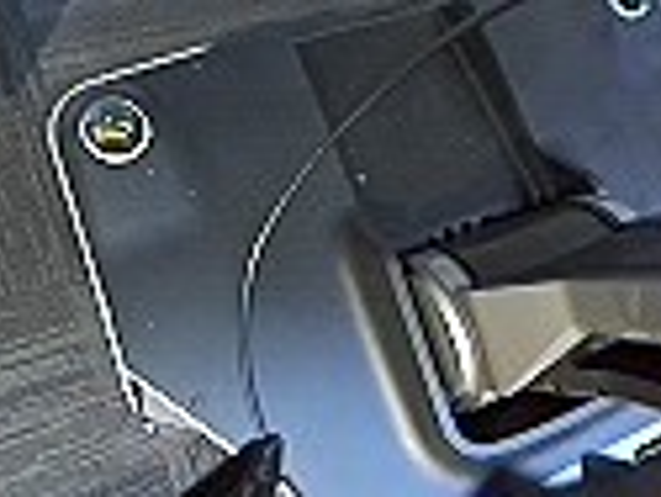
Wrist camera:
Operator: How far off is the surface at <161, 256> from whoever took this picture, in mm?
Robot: Estimated at 397 millimetres.
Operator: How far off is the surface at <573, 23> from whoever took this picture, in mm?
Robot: Estimated at 511 millimetres.
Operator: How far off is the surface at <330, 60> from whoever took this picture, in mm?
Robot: Estimated at 502 millimetres.
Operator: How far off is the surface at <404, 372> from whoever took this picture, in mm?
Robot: Estimated at 388 millimetres.
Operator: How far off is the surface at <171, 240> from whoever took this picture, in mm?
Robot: Estimated at 401 millimetres.
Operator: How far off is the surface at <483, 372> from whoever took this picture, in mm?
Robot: Estimated at 322 millimetres.
